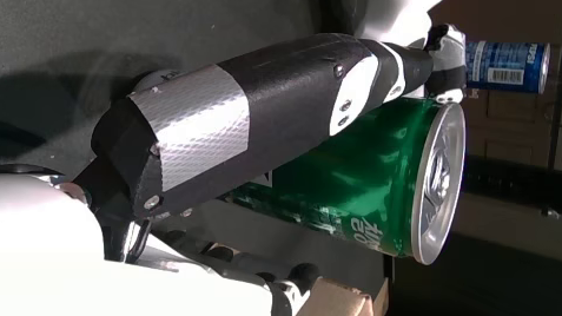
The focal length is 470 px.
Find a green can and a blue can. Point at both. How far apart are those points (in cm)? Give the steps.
Green can: pixel (368, 185), depth ≈ 15.0 cm
Blue can: pixel (503, 65), depth ≈ 46.5 cm
Offset in the image plane ≈ 25.0 cm
Depth offset = 46.5 - 15.0 = 31.5 cm
Distance = sqrt(offset in the image plane^2 + depth offset^2) = sqrt(25.0^2 + 31.5^2) = 40.2 cm
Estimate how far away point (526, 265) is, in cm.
240.3
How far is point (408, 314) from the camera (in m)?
3.012
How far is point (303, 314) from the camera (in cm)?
22.1
